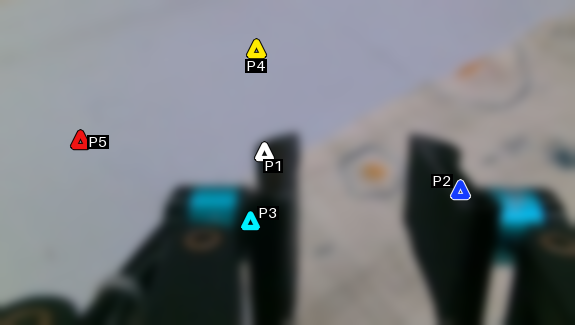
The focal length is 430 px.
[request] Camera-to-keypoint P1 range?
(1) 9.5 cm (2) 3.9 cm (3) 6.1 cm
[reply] 1
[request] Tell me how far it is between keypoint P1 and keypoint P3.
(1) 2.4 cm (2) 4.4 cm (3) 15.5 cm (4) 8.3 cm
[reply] 1
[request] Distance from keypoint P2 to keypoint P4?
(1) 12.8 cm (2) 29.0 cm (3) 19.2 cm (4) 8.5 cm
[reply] 3
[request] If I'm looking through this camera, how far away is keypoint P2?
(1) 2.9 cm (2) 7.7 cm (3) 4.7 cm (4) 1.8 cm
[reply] 2
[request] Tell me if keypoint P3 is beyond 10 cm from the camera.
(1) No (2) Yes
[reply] 1
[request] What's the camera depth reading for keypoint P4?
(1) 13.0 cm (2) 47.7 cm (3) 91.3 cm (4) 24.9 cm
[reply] 4
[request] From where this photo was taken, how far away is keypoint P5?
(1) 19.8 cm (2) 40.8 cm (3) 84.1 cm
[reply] 1
